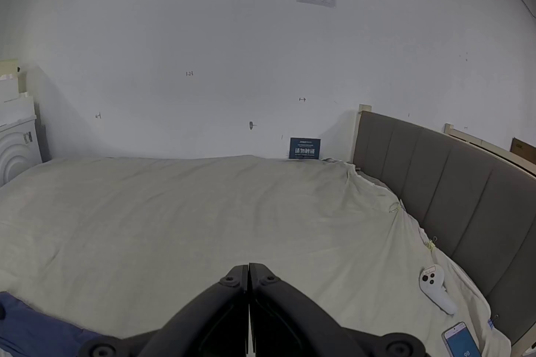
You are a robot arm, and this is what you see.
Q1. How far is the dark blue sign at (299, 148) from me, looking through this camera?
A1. ~46.0 in.

